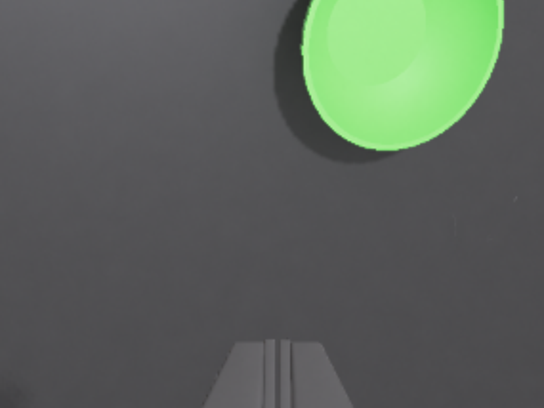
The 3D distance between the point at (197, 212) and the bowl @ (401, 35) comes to 151 millimeters.
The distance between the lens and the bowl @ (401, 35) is 392 millimeters.
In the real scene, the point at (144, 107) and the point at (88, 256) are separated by 90 millimeters, point to point.
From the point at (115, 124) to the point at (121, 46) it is 40 millimeters.
